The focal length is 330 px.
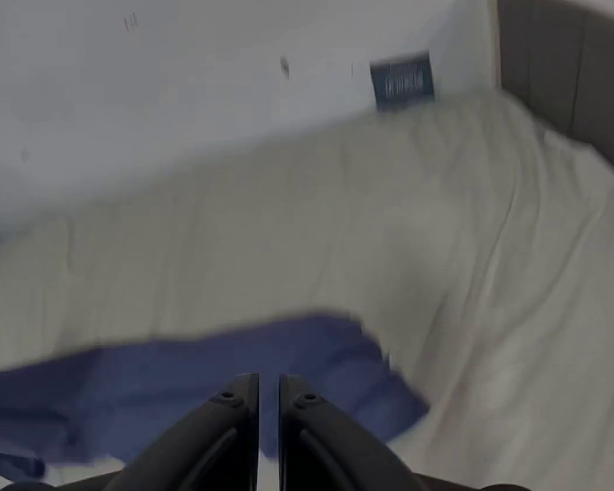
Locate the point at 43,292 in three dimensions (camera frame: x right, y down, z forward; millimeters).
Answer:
(-668, 129, 658)

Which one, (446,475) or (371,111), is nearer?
(446,475)

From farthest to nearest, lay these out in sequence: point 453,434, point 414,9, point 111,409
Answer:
point 414,9
point 111,409
point 453,434

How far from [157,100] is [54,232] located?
553 millimetres

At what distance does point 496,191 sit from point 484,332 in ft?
0.844

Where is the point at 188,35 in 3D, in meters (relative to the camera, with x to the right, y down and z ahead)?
(-0.295, -0.545, 0.702)

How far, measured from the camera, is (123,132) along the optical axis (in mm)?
874

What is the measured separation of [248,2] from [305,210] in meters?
0.553

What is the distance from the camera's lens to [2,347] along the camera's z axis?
1.820 feet

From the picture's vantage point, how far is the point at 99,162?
93.6cm

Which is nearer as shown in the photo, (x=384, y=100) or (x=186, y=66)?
(x=186, y=66)

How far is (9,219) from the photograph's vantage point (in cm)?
106.4

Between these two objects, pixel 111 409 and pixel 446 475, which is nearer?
pixel 446 475

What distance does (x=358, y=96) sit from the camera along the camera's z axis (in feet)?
2.843

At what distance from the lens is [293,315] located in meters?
0.456

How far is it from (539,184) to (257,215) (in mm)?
518

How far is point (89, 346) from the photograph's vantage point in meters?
0.503

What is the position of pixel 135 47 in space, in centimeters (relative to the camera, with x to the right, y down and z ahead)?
(-45.0, -53.6, 69.8)

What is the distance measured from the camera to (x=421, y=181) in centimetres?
57.4

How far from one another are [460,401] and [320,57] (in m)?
0.822

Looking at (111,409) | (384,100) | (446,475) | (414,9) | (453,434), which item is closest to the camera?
(446,475)

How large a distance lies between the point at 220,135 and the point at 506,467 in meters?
0.986

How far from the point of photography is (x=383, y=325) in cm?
41.1
